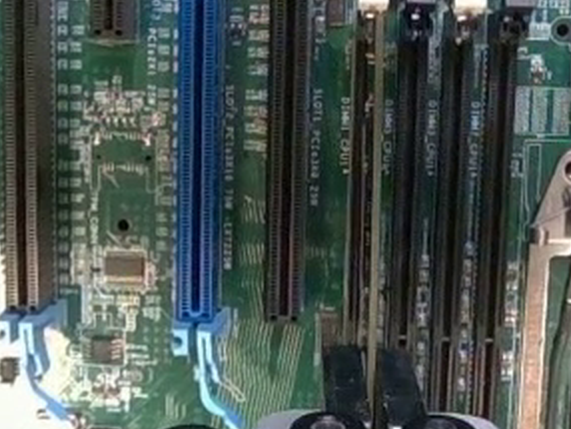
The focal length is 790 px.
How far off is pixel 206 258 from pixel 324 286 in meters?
0.029

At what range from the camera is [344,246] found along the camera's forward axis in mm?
188

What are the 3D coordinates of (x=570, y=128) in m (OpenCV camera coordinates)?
(0.066, -0.020, 0.181)

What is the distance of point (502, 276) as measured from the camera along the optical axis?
185mm

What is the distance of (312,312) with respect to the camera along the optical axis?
0.192 metres

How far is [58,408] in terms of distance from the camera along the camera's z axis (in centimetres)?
18.2

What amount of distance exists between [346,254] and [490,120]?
4.6 centimetres

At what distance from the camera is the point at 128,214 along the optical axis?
0.624 feet

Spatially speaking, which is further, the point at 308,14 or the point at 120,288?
the point at 120,288

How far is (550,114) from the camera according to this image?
7.10 inches

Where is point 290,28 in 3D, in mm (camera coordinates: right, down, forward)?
(1, -41, 172)

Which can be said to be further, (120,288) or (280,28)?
(120,288)

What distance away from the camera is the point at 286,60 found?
0.569 feet

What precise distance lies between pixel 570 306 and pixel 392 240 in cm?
4.5

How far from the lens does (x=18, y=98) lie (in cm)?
17.8

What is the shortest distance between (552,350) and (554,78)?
0.065 meters

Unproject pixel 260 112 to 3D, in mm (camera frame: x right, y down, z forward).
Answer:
(-6, -24, 184)

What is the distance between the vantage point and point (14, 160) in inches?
7.12

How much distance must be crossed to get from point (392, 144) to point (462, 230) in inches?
1.02

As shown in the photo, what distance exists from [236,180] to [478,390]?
0.077 meters
